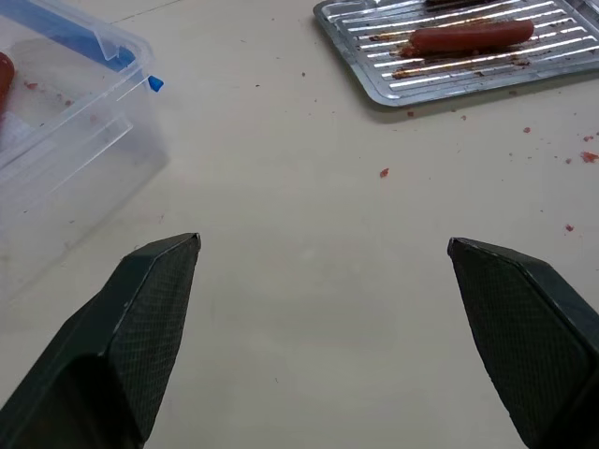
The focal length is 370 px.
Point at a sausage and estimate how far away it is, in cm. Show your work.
Position in the image: (462, 37)
Endpoints: (410, 43), (532, 31)
Size in pixels = sqrt((532 - 410)^2 + (43 - 31)^2) = 123 px
Physical size: about 9.6 cm
Distance from the camera = focal length * physical size / size in pixels = 370 * 9.6 / 123 = 28.9 cm
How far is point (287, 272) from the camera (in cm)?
18.7
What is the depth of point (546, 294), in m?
0.066
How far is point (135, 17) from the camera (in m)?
0.329
